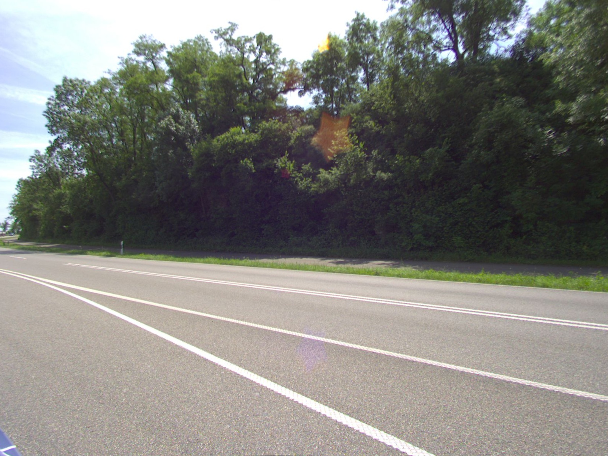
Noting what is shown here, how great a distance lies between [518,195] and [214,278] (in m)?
13.8

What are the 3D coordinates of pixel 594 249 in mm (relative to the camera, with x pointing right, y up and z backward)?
(11635, -843, -16098)

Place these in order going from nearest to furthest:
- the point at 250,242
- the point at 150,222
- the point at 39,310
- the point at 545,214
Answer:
the point at 39,310 < the point at 545,214 < the point at 250,242 < the point at 150,222

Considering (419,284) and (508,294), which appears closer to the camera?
(508,294)

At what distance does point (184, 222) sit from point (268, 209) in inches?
385

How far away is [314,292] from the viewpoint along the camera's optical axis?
9.96 metres

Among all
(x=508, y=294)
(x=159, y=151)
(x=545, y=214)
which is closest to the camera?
(x=508, y=294)

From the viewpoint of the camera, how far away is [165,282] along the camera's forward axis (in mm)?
12681

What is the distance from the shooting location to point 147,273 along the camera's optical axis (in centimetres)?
1570

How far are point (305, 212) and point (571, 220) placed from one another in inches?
549

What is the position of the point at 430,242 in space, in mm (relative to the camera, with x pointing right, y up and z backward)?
(6284, -705, -19444)

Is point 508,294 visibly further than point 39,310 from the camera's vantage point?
Yes

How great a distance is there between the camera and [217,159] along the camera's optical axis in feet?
87.7

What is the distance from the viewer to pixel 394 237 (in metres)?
20.8

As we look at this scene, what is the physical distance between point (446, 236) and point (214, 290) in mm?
12720

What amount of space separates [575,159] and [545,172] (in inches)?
58.6

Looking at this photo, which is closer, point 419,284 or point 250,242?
point 419,284

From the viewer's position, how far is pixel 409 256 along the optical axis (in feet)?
64.3

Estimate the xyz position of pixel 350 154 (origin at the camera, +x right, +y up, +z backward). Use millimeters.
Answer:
(2611, 4077, -22000)

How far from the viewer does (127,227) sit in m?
40.9

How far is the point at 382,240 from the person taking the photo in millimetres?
21815

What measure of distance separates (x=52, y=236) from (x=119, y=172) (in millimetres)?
29615

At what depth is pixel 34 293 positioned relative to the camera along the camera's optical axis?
1025cm
